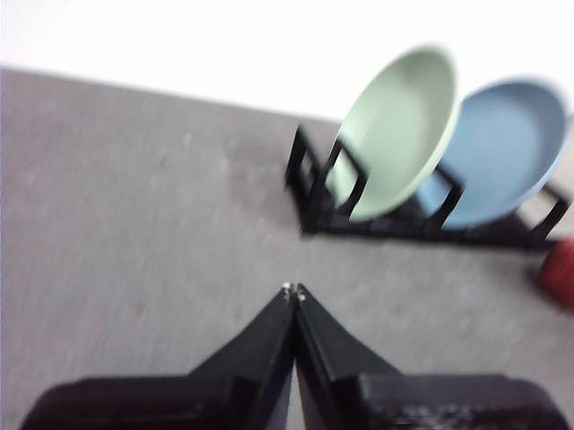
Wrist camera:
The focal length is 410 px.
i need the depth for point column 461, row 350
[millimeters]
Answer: 339 millimeters
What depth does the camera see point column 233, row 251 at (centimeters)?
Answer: 39.0 centimeters
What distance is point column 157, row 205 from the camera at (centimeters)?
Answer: 42.7 centimeters
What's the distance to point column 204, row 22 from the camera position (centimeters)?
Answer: 67.8 centimeters
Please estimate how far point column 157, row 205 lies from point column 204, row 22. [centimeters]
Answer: 39.8 centimeters
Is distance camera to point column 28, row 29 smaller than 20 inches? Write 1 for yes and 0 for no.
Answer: 0
